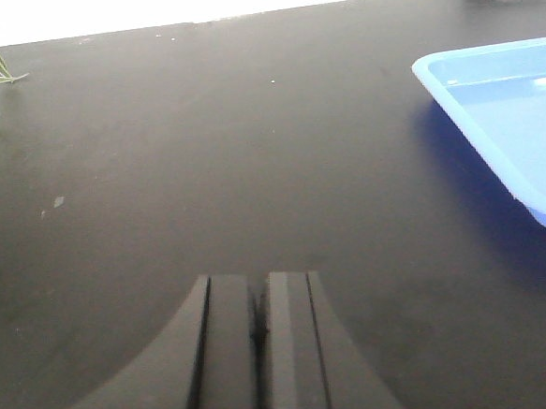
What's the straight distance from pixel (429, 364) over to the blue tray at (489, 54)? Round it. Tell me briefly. Around 34 cm.
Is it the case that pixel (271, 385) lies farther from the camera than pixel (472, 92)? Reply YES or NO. NO
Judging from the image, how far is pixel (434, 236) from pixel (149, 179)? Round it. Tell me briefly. About 23 cm.
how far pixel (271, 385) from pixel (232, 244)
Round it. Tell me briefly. Best guess: 24 cm.
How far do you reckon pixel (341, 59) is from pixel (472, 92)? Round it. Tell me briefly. Just about 17 cm.
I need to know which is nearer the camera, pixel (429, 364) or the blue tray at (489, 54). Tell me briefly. Should be pixel (429, 364).
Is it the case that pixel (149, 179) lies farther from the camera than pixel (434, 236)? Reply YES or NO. YES
